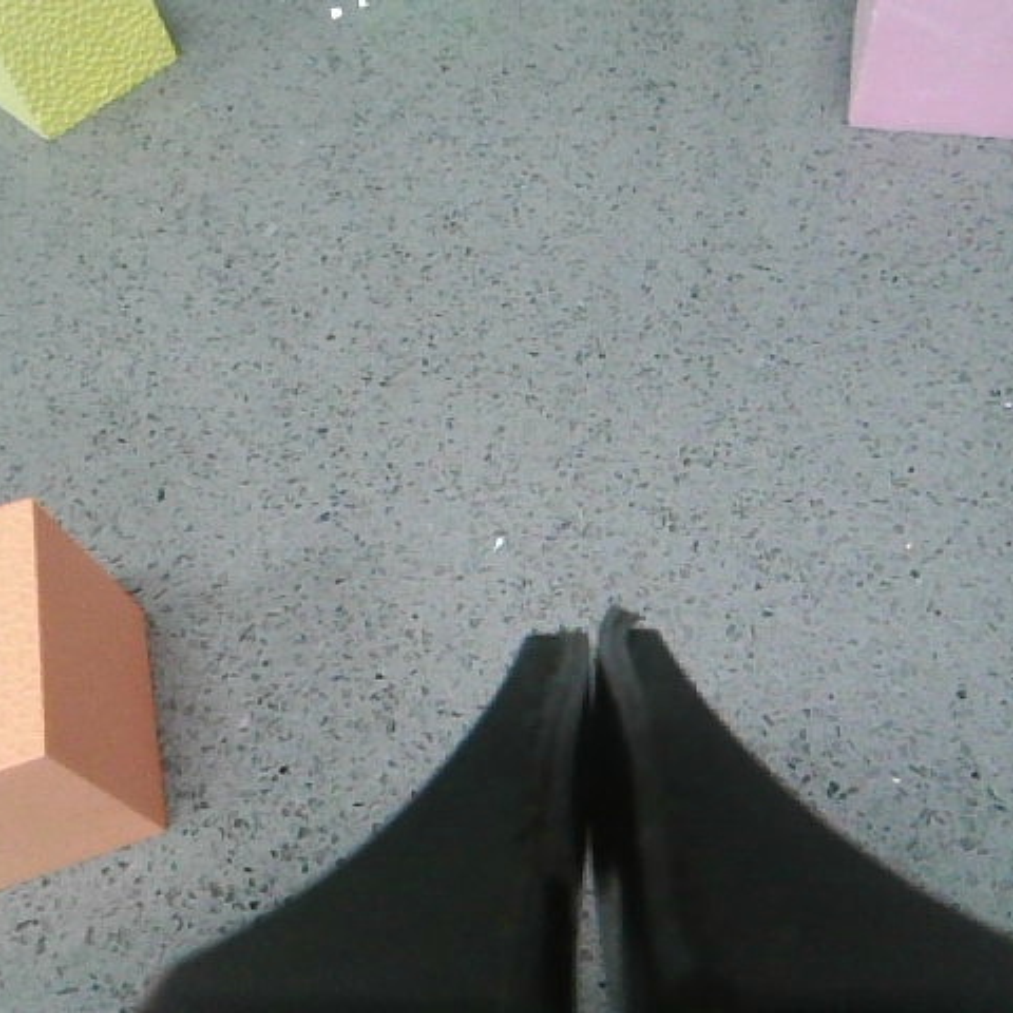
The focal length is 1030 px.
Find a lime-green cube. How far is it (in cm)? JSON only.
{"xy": [43, 53], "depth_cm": 36.2}
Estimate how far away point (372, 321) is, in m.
0.33
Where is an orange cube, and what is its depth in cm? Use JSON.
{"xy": [26, 678], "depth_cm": 20.4}
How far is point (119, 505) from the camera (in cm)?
29.6
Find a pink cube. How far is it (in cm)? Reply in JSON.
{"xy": [963, 62], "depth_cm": 33.8}
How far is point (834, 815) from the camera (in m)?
0.24
